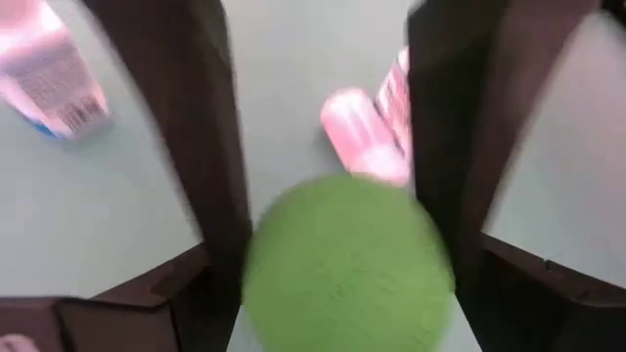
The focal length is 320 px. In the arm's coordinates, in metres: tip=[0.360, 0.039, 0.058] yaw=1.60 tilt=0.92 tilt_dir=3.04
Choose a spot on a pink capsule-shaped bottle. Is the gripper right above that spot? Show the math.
Pink capsule-shaped bottle: pixel (359, 133)
Where the gripper would land: (344, 230)
Gap right in the image ≈ 0.022 m
Gap up in the image ≈ 0.076 m
Image right, in the arm's axes = (cos(yaw), sin(yaw)) = (cos(1.60), sin(1.60)) = (-0.029, 1.000)
Image up, in the arm's axes = (-sin(yaw), cos(yaw)) = (-1.000, -0.029)
Move = gap right · image right + gap up · image up = 0.022 · (-0.029, 1.000) + 0.076 · (-1.000, -0.029) = (-0.077, 0.020) m
Goal = tip + move = (0.360, 0.039) + (-0.077, 0.020) = (0.283, 0.059) m
Distance to move = √((-0.077)² + 0.020²) = 0.080 m
Lined up (within 0.02 m)? 0.080 ≥ 0.02, so no
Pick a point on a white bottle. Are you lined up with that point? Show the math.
White bottle: pixel (49, 84)
Where the gripper would land: (344, 230)
Gap right in the image ≈ -0.131 m
Gap up in the image ≈ 0.071 m
Image right, in the arm's axes = (cos(yaw), sin(yaw)) = (cos(1.60), sin(1.60)) = (-0.029, 1.000)
Image up, in the arm's axes = (-sin(yaw), cos(yaw)) = (-1.000, -0.029)
Move = gap right · image right + gap up · image up = -0.131 · (-0.029, 1.000) + 0.071 · (-1.000, -0.029) = (-0.067, -0.133) m
Goal = tip + move = (0.360, 0.039) + (-0.067, -0.133) = (0.293, -0.094) m
Distance to move = √((-0.067)² + (-0.133)²) = 0.149 m
Lined up (within 0.02 m)? 0.149 ≥ 0.02, so no
